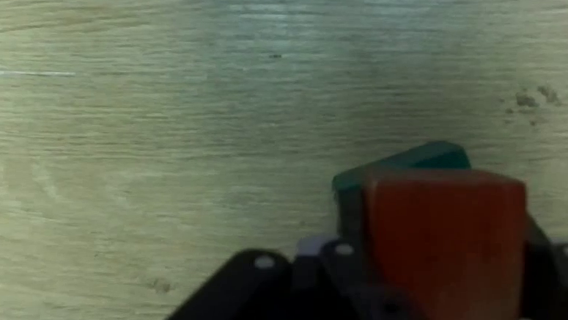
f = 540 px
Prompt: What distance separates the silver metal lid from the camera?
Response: I'd need a view that shows the silver metal lid, and this one doesn't.

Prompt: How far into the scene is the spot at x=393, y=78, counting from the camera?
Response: 23.2 centimeters

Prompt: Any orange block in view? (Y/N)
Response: Y

